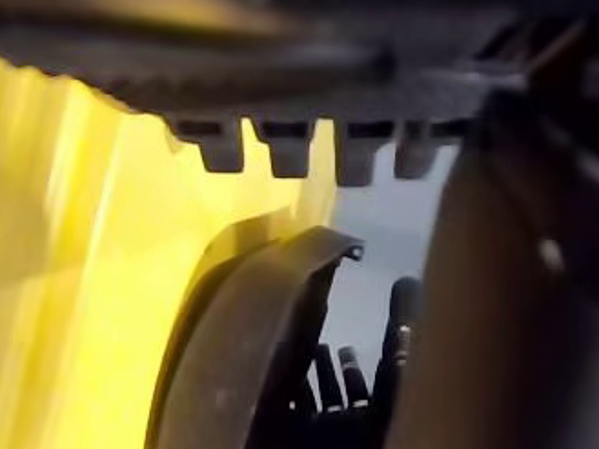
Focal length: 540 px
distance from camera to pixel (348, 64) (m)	0.055
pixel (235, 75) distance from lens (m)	0.058
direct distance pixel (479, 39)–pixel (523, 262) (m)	0.022
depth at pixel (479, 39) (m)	0.051
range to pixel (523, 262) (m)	0.050
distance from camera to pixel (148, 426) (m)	0.243
